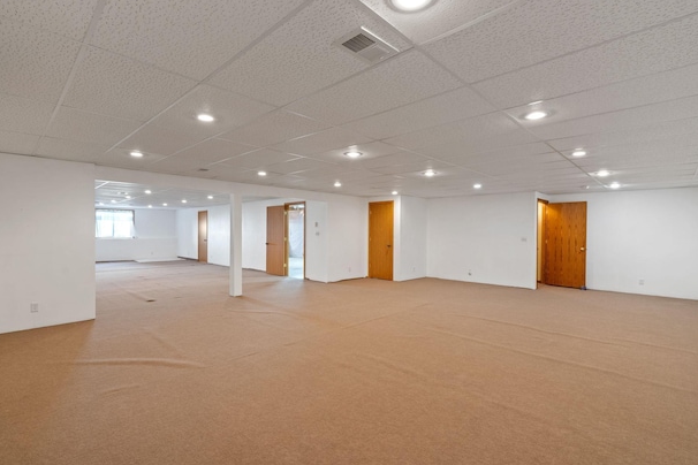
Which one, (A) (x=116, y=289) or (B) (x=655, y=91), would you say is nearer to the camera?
(B) (x=655, y=91)

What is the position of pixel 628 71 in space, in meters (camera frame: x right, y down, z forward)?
(1.68, -0.97, 2.03)

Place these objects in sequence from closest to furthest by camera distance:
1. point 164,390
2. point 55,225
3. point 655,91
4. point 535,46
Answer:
point 535,46
point 655,91
point 164,390
point 55,225

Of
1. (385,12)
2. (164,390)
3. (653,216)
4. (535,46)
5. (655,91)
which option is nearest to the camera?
(385,12)

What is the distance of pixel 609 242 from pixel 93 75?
985 centimetres

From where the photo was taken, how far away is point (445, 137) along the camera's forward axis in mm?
3486

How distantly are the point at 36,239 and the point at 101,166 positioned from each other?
1377 millimetres

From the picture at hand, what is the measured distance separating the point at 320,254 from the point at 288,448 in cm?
701

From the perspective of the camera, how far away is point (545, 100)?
250 cm

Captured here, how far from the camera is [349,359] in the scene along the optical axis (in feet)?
11.7

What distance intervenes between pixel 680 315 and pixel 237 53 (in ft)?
24.9

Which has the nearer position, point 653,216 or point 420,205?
point 653,216

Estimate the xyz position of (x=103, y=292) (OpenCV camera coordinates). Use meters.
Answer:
(-5.40, 1.33, 7.11)

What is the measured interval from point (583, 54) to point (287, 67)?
166cm

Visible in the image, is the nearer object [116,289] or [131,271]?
[116,289]

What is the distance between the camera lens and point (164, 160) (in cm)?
469

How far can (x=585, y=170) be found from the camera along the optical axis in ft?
17.3

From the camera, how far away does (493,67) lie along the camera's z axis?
6.52 feet

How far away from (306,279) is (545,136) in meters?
7.10

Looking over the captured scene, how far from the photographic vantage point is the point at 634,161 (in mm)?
4574

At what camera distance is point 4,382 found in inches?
115

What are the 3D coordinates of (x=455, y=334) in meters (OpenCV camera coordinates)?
(1.43, 1.38, 4.49)

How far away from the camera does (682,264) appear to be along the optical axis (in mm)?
7123
